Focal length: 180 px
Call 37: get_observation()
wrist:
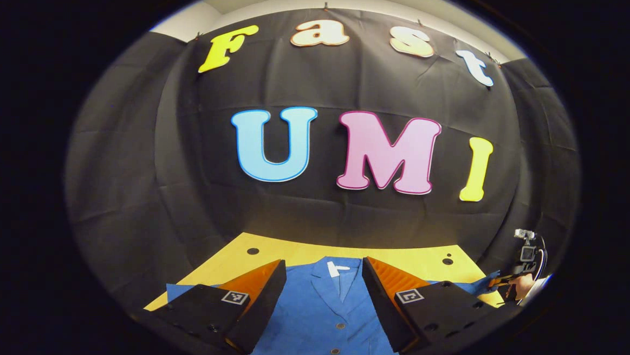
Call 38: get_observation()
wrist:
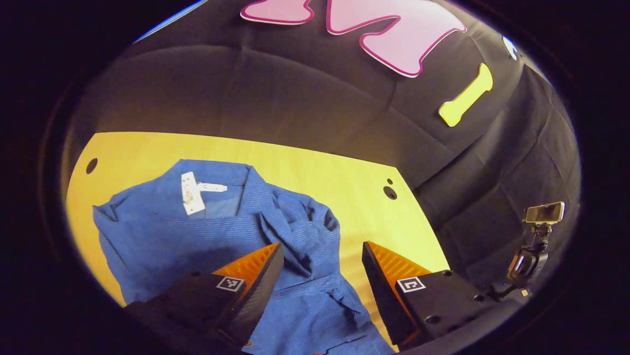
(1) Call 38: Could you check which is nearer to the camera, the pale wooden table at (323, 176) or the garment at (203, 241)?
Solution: I'd say the garment.
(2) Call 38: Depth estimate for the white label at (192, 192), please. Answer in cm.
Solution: Roughly 25.8cm.
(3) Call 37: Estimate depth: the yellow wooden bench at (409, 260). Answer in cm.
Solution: I'd say 55.5cm.
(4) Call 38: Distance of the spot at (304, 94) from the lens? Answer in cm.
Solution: Close to 30.5cm.
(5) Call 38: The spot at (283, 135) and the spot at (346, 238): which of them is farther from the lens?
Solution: The spot at (283, 135) is farther.
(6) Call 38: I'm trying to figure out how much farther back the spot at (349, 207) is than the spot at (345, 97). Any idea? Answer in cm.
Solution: Close to 8.9cm.
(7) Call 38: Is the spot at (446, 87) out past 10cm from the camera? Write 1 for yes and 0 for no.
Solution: 1
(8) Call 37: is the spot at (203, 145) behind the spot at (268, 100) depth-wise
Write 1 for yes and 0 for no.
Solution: 1
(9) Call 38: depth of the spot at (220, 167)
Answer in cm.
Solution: Its depth is about 31.0cm.
